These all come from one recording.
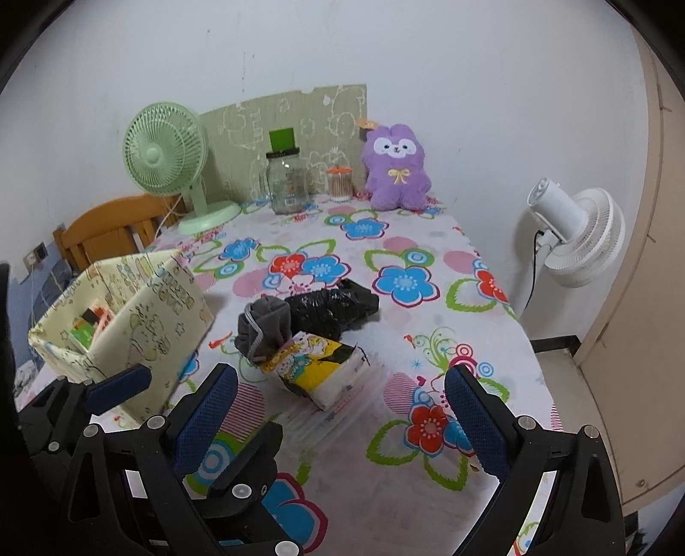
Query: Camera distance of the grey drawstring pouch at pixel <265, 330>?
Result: around 7.8 inches
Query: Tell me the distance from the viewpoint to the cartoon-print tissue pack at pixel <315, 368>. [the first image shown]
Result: around 6.8 inches
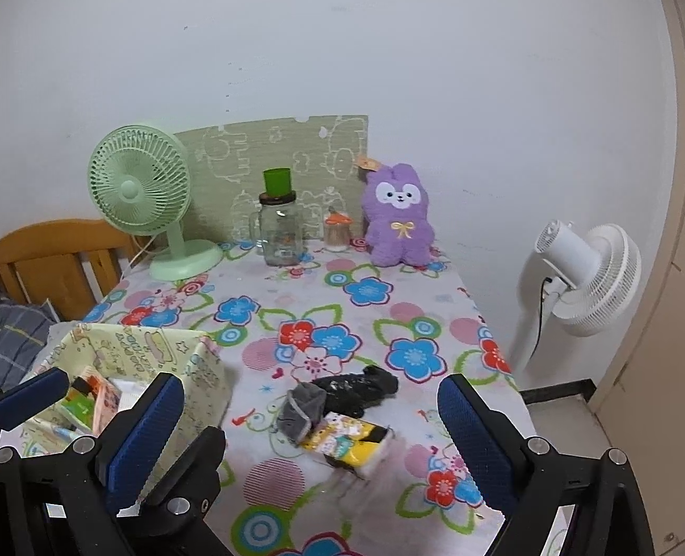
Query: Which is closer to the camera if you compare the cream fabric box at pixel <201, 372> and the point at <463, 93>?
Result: the cream fabric box at pixel <201, 372>
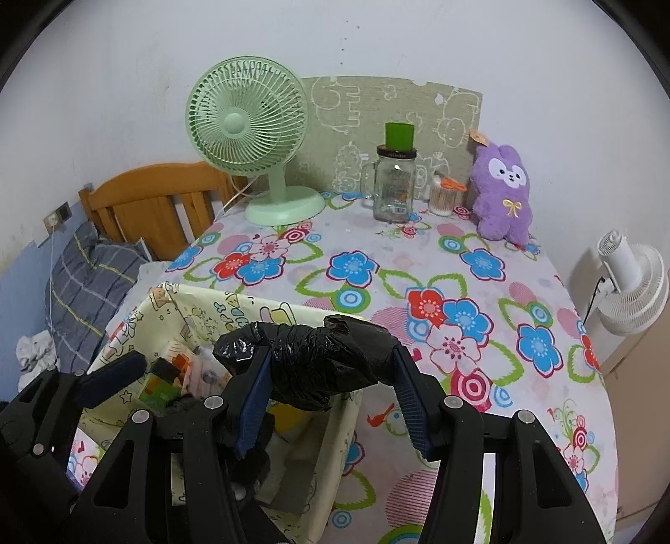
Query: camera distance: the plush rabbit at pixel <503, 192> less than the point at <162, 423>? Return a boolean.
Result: false
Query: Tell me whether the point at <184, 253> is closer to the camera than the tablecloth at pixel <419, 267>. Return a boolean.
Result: false
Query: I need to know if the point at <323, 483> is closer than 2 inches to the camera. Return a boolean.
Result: false
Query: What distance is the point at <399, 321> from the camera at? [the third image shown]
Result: around 11.7 inches
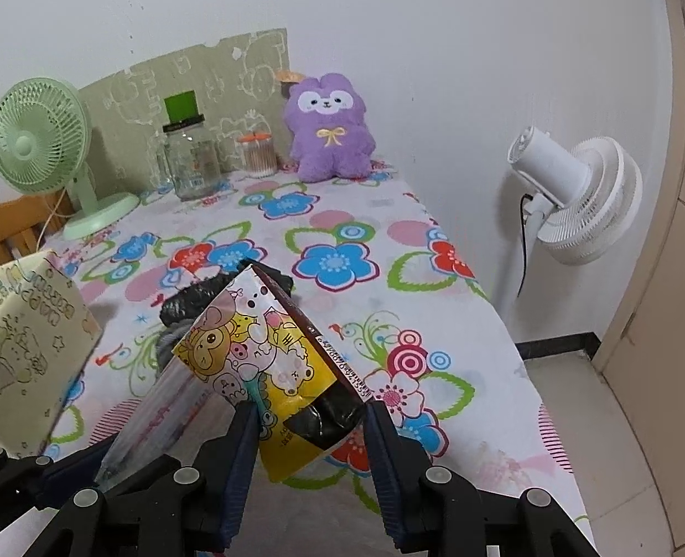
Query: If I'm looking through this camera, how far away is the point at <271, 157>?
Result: around 23.2 inches
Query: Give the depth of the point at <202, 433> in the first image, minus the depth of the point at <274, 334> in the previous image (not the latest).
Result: -1.8 inches
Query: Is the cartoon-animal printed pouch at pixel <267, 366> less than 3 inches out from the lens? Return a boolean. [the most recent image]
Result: false
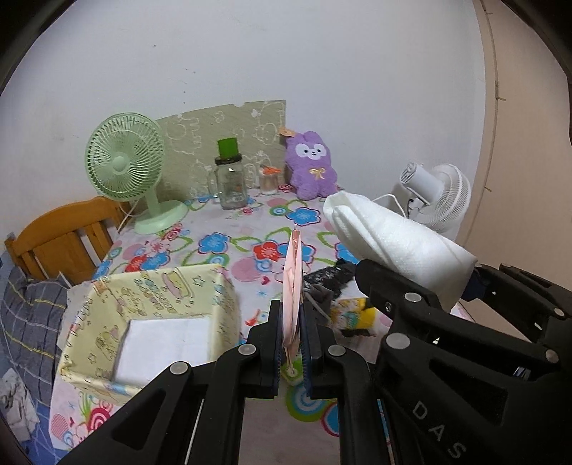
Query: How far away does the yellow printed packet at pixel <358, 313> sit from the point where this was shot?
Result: around 9.7 inches
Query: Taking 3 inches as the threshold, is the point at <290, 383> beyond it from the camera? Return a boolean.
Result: true
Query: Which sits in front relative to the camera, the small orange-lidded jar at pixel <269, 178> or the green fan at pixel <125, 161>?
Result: the green fan
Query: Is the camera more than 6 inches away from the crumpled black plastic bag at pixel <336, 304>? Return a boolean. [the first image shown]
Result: true
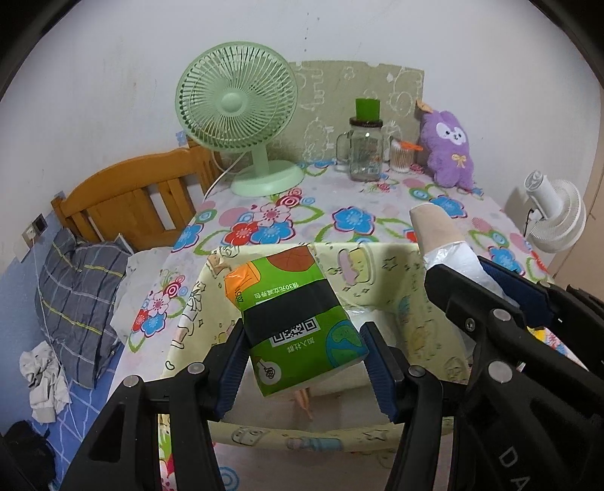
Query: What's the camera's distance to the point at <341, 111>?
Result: around 19.7 inches
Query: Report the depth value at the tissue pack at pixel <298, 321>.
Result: around 4.2 inches
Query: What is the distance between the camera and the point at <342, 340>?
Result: around 4.0 inches
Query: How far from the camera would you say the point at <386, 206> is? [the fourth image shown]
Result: around 17.2 inches
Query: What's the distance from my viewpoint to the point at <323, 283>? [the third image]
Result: around 14.0 inches
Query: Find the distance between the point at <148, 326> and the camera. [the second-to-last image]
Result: around 10.6 inches
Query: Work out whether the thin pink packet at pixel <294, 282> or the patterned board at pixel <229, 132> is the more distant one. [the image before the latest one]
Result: the patterned board
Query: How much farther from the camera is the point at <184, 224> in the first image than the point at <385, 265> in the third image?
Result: 6.7 inches
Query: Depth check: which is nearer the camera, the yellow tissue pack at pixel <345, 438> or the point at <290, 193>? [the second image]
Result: the yellow tissue pack at pixel <345, 438>
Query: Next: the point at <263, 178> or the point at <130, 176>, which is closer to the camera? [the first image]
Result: the point at <130, 176>
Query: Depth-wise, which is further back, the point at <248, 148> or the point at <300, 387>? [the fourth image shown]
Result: the point at <248, 148>
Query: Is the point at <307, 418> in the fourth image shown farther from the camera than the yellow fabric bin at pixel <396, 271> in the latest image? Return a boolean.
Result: false
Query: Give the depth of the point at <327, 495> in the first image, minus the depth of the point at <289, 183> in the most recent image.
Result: -13.8 inches
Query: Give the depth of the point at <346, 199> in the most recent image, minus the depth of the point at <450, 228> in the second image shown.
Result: -12.5 inches
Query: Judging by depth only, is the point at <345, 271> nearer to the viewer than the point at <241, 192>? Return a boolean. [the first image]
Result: true
